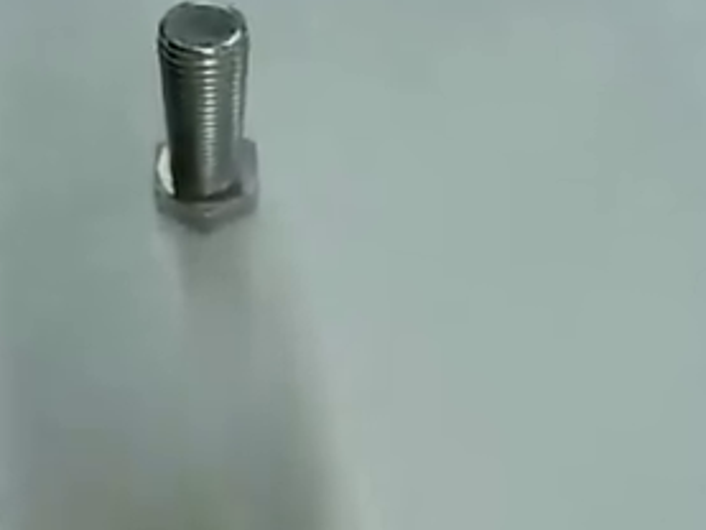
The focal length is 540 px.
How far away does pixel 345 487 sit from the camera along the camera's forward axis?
136 mm

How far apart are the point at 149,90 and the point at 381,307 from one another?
0.106m

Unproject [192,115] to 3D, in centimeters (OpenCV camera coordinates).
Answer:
(-3.5, -3.6, 11.9)

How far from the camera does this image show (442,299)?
16.5 cm

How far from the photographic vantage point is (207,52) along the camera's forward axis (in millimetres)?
100

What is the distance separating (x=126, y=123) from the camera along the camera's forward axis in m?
0.164

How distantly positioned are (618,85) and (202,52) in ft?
0.736

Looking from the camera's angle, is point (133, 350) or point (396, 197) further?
point (396, 197)

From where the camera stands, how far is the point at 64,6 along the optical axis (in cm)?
18.2

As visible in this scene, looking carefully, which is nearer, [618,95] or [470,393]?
[470,393]

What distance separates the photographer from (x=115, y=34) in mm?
180

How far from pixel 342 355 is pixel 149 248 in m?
0.063

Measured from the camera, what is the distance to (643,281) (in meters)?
0.194

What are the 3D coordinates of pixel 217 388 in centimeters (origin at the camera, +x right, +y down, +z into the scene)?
(-3.6, 3.3, 13.8)

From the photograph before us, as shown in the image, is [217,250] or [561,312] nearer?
[217,250]

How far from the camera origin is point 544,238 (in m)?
0.186

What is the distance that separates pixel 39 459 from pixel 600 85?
0.277 m

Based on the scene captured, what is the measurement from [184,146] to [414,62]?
113 millimetres

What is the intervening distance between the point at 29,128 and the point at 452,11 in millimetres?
183

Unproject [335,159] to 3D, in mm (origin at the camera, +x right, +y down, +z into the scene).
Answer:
(-5, -35, 176)

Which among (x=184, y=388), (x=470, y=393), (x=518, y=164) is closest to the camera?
(x=184, y=388)

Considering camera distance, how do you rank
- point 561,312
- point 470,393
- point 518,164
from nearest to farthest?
point 470,393
point 561,312
point 518,164

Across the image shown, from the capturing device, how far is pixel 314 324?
0.498 feet
